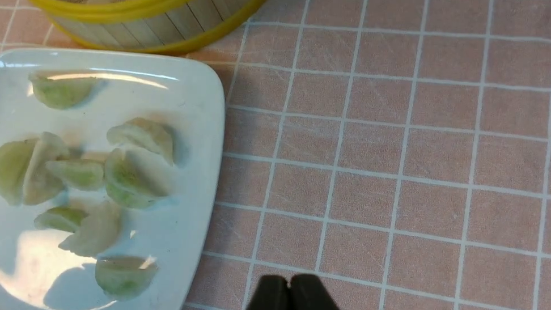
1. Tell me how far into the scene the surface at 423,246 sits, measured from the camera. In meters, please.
Roughly 0.354 m.
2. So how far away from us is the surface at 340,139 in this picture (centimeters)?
Looks like 39.1 cm.
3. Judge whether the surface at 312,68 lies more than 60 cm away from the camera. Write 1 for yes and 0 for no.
0
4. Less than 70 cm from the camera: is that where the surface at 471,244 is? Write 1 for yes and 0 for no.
1
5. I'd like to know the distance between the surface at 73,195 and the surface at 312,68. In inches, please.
I'd say 8.6 in.
